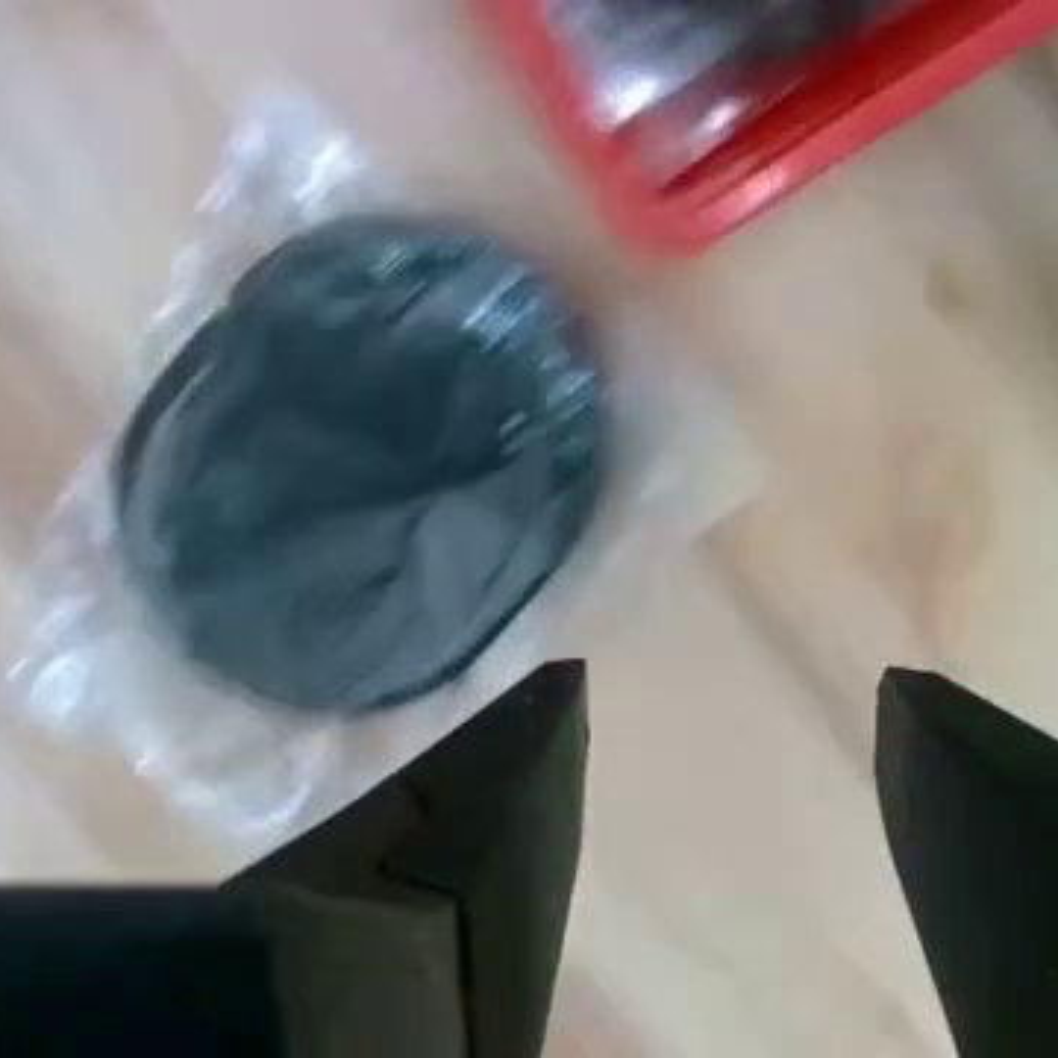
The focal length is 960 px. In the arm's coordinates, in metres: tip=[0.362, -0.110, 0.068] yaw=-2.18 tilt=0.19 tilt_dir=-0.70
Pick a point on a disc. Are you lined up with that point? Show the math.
Disc: pixel (360, 465)
Spot straight below the gripper: (694, 560)
Gap right in the image ≈ -0.061 m
Gap up in the image ≈ 0.020 m
Image right, in the arm's axes = (cos(yaw), sin(yaw)) = (cos(-2.18), sin(-2.18)) = (-0.572, -0.820)
Image up, in the arm's axes = (-sin(yaw), cos(yaw)) = (0.820, -0.572)
Move = gap right · image right + gap up · image up = -0.061 · (-0.572, -0.820) + 0.020 · (0.820, -0.572) = (0.051, 0.039) m
Goal = tip + move = (0.362, -0.110) + (0.051, 0.039) = (0.413, -0.071) m
Distance to move = √(0.051² + 0.039²) = 0.064 m
Lined up (within 0.02 m)? 0.064 ≥ 0.02, so no
